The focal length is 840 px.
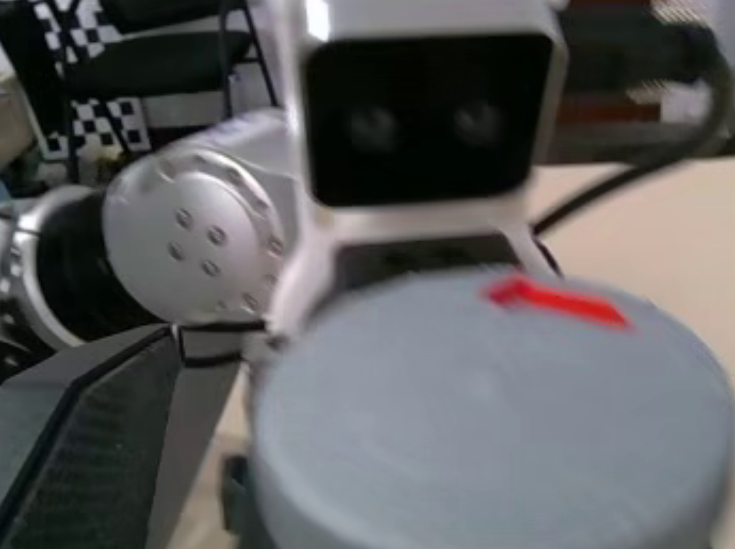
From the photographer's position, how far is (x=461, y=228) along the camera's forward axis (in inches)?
6.51

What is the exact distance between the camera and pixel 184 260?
279 millimetres

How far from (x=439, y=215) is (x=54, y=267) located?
190 mm

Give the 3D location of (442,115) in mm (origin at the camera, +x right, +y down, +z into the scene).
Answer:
(13, -27, 143)

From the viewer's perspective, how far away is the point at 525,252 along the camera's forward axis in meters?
0.170

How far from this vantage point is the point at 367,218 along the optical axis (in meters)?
0.161

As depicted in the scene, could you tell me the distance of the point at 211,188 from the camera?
0.264 meters

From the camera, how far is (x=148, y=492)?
8.8cm

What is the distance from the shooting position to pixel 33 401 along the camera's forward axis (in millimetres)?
76

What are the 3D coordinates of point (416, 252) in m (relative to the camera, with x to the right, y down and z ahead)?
(0.010, -0.004, 0.163)

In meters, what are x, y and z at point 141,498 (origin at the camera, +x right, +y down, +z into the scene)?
(-0.023, 0.023, 0.087)

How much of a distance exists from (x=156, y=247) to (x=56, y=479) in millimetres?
217

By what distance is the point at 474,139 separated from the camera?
0.485ft

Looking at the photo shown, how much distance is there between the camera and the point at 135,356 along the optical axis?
90mm
